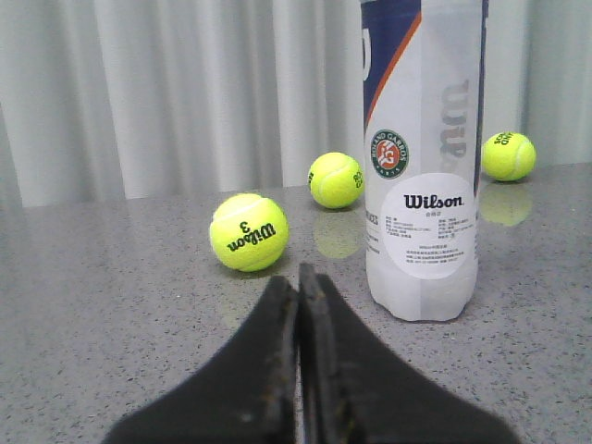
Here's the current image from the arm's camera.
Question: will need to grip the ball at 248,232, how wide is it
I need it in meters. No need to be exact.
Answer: 0.07

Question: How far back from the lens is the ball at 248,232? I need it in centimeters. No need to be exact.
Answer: 37

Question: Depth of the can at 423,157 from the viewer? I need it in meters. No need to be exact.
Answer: 0.27

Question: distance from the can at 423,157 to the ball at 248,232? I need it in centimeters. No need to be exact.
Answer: 16

